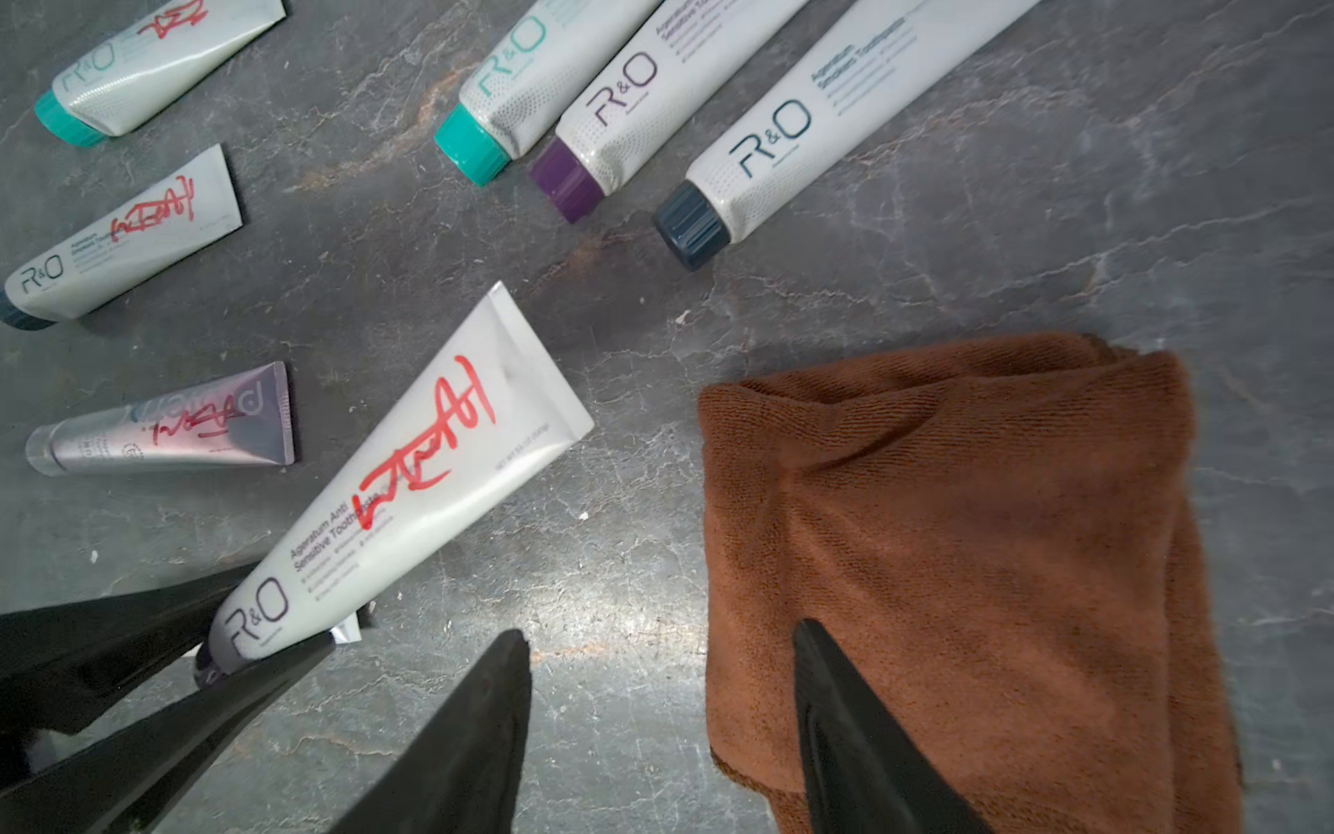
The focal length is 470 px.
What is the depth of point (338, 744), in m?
0.251
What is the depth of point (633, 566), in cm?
21.0
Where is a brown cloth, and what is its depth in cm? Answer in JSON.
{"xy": [947, 502], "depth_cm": 15.5}
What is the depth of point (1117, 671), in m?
0.141
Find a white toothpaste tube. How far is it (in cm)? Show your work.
Location: (896, 44)
Opposite edges: (802, 59), (865, 138)
Span in the image = sqrt((865 - 802)**2 + (138 - 59)**2) = 101 px
True span ~ 3.5 cm
Depth = focal length * true span / span in the image = 470 * 3.5 / 101 = 16.3 cm
